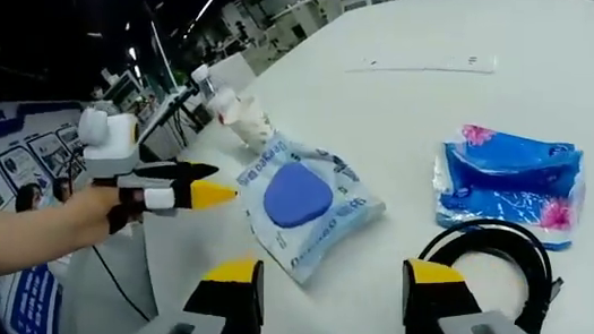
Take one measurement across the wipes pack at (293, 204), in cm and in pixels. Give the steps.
Real span ≈ 13.2 cm
Opposite edges: (257, 239), (342, 160)
Span in the image = sqrt((342 - 257)^2 + (239 - 160)^2) = 116 px
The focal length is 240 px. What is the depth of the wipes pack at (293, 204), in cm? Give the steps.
Distance = focal length * real span / span in the image = 240 * 13.2 / 116 = 27.3 cm
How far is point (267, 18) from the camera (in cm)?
449.4
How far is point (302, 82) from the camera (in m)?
0.56
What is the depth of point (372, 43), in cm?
53.8
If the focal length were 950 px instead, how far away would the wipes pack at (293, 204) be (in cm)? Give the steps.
Distance = focal length * real span / span in the image = 950 * 13.2 / 116 = 108.1 cm
